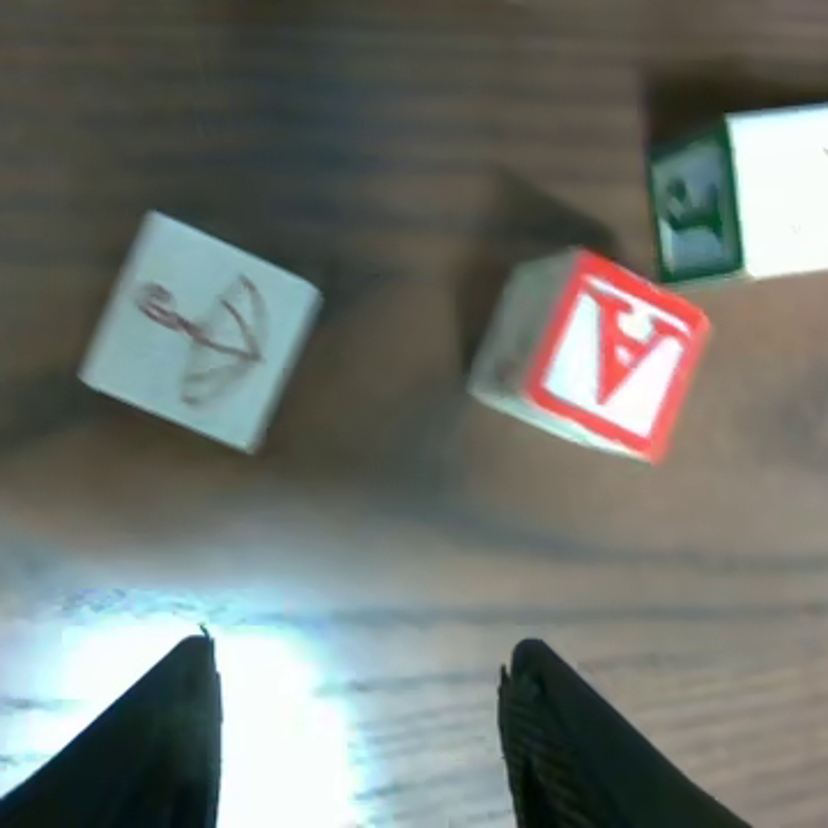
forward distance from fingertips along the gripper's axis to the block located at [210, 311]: 4.5 centimetres
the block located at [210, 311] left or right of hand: Left
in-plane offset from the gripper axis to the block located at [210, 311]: Left by 2.4 centimetres, then up by 3.4 centimetres
